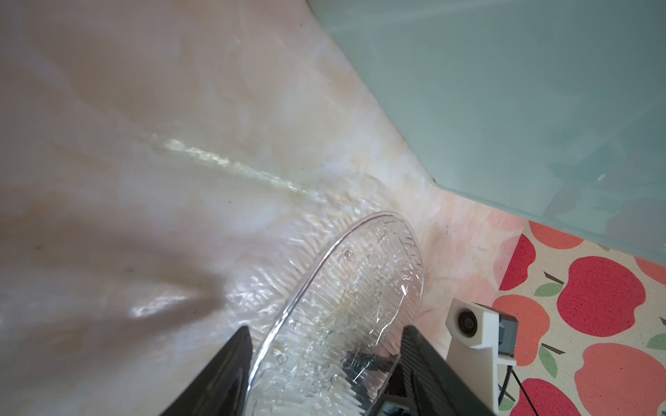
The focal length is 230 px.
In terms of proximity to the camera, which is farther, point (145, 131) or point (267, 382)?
point (267, 382)

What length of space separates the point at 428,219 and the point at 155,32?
0.22 metres

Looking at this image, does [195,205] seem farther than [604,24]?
Yes

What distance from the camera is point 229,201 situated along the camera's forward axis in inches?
3.57

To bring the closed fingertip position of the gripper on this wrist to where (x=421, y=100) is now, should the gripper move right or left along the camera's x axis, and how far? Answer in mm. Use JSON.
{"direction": "right", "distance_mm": 41}

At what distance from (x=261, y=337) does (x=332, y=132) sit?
104 millimetres

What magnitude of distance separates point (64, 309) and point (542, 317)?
941 millimetres

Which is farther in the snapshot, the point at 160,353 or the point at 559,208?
the point at 559,208

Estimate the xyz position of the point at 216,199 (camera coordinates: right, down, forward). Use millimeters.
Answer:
(-42, -1, 87)

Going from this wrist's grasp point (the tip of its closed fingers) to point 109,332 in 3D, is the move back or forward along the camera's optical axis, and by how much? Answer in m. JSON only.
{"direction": "back", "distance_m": 0.017}

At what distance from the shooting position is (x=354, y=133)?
4.91 inches

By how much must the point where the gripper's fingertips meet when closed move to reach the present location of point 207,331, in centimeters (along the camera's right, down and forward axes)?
(-5.1, 0.1, 0.7)

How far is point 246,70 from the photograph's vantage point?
0.269 ft

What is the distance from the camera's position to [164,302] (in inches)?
3.38

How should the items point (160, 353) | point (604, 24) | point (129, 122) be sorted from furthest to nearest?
1. point (160, 353)
2. point (129, 122)
3. point (604, 24)

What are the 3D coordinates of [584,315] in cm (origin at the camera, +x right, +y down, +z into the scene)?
(66.8, 27.2, 60.6)

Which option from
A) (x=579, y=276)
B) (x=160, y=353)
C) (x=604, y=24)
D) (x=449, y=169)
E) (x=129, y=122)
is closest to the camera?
(x=604, y=24)

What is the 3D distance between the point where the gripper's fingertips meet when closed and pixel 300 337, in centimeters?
5.5

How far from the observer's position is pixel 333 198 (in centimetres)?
12.8

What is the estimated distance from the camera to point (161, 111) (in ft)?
0.23

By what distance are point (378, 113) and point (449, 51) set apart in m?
0.07

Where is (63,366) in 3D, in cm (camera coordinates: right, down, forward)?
(-8.1, 4.7, 7.2)

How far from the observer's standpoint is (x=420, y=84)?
0.288ft

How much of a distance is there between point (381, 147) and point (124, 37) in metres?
0.12

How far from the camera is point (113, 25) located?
59 millimetres

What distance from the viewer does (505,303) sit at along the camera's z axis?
716mm

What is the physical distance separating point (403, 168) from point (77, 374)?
0.18m
